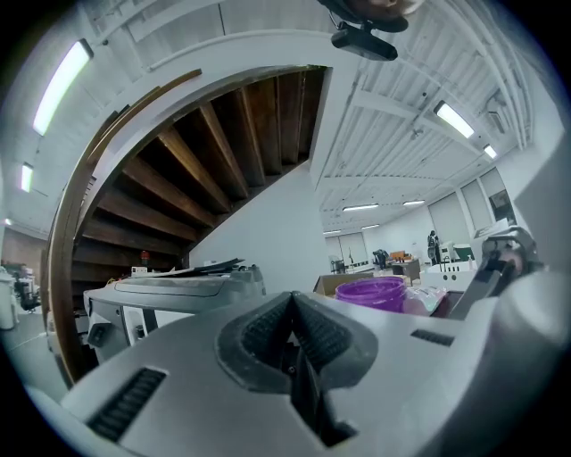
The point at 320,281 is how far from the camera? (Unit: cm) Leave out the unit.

102.3

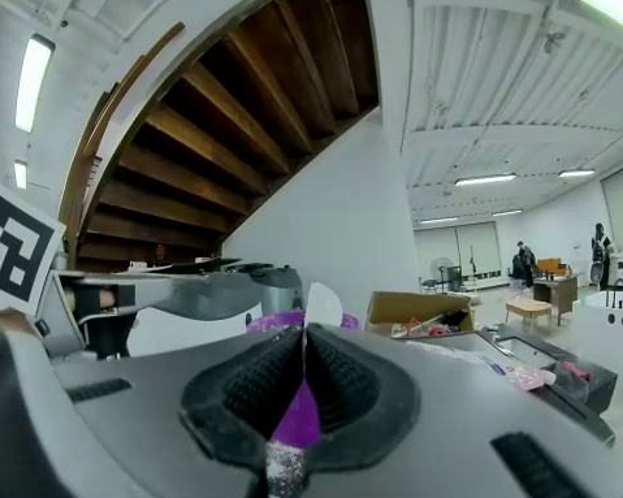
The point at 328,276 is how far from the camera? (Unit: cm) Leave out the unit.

163.3

